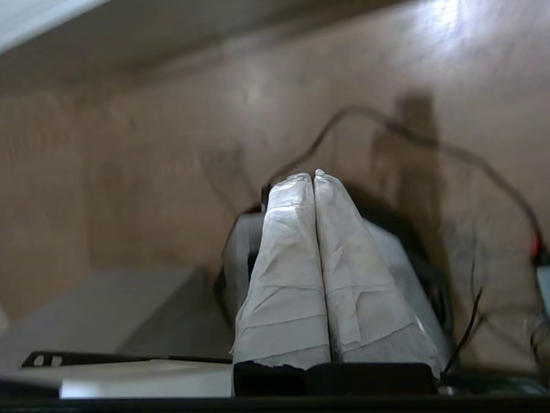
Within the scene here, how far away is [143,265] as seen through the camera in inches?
55.16

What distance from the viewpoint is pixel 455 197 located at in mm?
874

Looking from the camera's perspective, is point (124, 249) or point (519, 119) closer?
point (519, 119)

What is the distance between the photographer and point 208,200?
45.78 inches

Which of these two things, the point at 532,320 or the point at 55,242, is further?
the point at 55,242

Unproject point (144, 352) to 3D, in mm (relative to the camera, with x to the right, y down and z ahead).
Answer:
(-370, 412, 1040)

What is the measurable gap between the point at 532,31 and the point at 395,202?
0.448m

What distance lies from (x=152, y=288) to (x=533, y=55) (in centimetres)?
119.9

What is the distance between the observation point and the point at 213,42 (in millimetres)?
961

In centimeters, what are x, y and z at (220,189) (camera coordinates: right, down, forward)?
(-16.7, -5.4, 112.9)

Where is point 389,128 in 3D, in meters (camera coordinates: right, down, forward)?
(0.272, -0.186, 0.872)

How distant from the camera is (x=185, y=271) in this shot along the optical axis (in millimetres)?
1296

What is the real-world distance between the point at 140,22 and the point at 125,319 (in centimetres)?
84.5

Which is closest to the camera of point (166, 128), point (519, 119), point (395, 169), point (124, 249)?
point (519, 119)

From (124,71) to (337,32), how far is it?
25.65 inches

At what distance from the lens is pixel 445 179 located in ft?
2.850

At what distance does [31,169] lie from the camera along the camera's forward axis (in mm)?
1433

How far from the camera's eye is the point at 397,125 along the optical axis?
863mm

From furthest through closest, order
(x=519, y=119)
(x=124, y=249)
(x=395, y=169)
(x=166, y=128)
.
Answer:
(x=124, y=249)
(x=166, y=128)
(x=395, y=169)
(x=519, y=119)

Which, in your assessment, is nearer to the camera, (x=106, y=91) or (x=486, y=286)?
(x=486, y=286)

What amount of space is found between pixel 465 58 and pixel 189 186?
2.693 ft

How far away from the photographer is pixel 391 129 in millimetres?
871

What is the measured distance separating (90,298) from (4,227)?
0.742 metres
